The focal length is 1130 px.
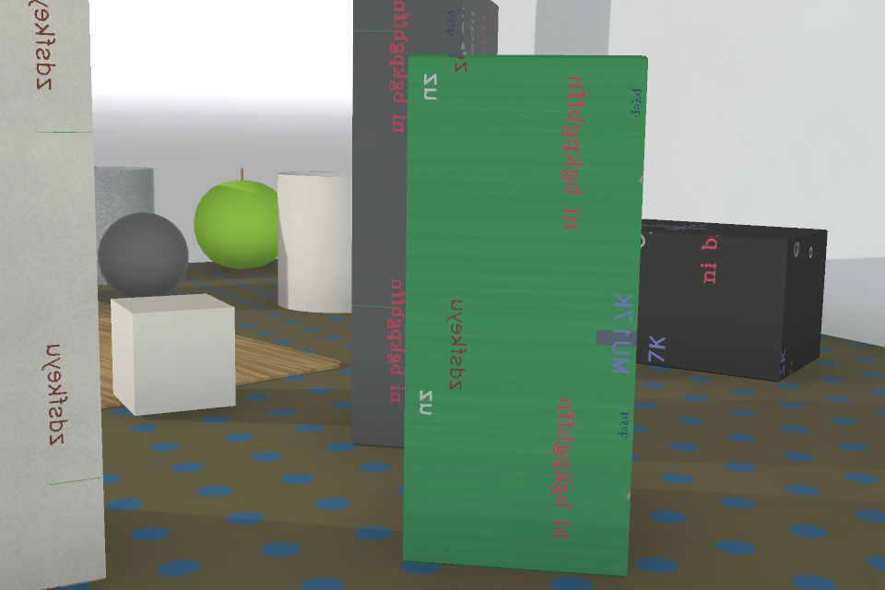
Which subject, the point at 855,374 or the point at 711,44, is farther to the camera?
the point at 711,44

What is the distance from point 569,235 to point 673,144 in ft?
1.74

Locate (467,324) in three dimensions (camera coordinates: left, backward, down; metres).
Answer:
(-0.007, -0.307, 0.008)

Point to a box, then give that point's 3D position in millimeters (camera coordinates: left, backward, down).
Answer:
(522,309), at (-21, -304, 4)

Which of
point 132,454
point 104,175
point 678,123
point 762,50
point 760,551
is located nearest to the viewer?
point 760,551

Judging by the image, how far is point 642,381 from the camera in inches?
21.94

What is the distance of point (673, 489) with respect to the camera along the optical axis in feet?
1.27

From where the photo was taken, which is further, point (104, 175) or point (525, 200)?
point (104, 175)

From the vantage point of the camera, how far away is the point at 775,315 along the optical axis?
55.6cm

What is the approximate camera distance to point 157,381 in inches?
18.60

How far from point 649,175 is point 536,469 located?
1.814ft

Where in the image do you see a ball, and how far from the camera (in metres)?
[143, 255], 0.747 metres

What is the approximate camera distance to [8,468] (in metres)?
0.29

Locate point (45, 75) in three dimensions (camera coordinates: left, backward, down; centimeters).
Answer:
(9.8, -27.9, -5.4)

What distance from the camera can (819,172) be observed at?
2.271ft

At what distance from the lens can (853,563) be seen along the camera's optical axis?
324mm

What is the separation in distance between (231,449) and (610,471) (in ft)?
0.58

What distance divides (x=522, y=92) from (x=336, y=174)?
52.7cm

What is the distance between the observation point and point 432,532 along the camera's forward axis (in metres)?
0.32
